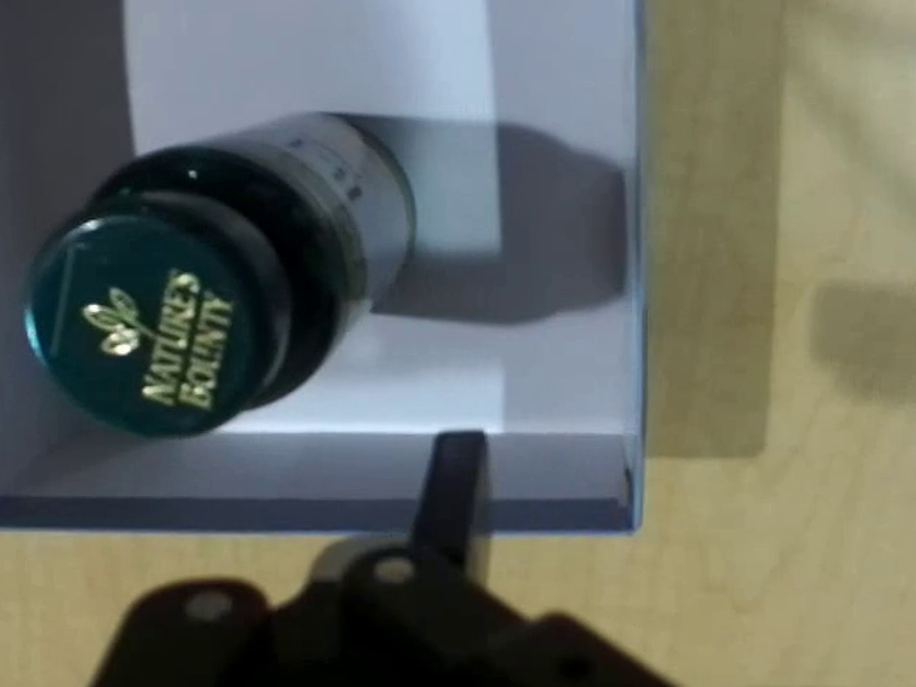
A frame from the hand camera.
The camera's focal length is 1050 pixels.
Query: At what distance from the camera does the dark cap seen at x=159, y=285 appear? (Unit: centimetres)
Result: 16.0 centimetres
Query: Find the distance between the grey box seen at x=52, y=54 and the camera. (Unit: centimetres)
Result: 25.4 centimetres
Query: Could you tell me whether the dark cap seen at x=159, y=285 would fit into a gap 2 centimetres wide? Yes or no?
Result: No
